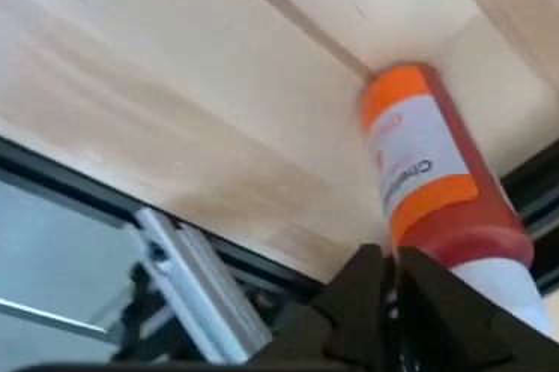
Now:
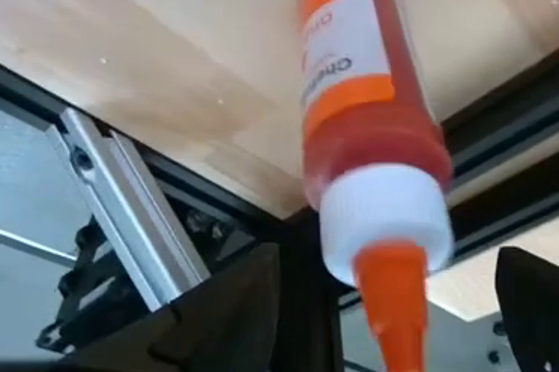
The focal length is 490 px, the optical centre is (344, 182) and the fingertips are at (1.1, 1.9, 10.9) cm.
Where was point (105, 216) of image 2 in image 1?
[179, 302]
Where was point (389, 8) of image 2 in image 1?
[450, 105]
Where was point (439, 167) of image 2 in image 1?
[527, 255]
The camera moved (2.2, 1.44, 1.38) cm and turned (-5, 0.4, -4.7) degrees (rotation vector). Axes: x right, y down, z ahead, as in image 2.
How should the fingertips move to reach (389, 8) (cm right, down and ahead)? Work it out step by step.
Match in image 1: (450, 105)
Lens distortion: small
Corrected for the turn = (450, 105) rotated by (5, -0.4, 4.7) degrees = (456, 70)
Parallax in x = 456 - 389 = 67 px
Pixels from centre = 456 - 344 = 112 px
Depth = (focal length * move right - pixels from centre * move ahead) / parallax = (490 * 2.2 - 112 * 1.38) / 67 = (1078 - 154.56) / 67 = 923.44 / 67 = 13.8 cm
Right of the camera = (x - centre x) * depth / focal length = (389 - 344) * 13.8 / 490 = 1.3 cm
Down from the camera = (y - centre y) * depth / focal length = (8 - 182) * 13.8 / 490 = -4.9 cm
Offset = (right, down, depth) - fingertips = (1.3, -4.9, 13.8) - (1.1, 1.9, 10.9) = (0.2, -6.8, 2.9) cm
Between the fingers? no
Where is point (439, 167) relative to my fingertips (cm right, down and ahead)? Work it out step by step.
Match in image 1: (527, 255)
Lens distortion: small
Corrected for the turn = (527, 255) rotated by (5, -0.4, 4.7) degrees = (516, 226)
Parallax in x = 516 - 439 = 77 px
Pixels from centre = 516 - 344 = 172 px
Depth = (focal length * move right - pixels from centre * move ahead) / parallax = (490 * 2.2 - 172 * 1.38) / 77 = (1078 - 237.36) / 77 = 840.64 / 77 = 10.9 cm
Right of the camera = (x - centre x) * depth / focal length = (439 - 344) * 10.9 / 490 = 2.1 cm
Down from the camera = (y - centre y) * depth / focal length = (167 - 182) * 10.9 / 490 = -0.3 cm
Offset = (right, down, depth) - fingertips = (2.1, -0.3, 10.9) - (1.1, 1.9, 10.9) = (1.0, -2.2, 0.0) cm
Between the fingers? no
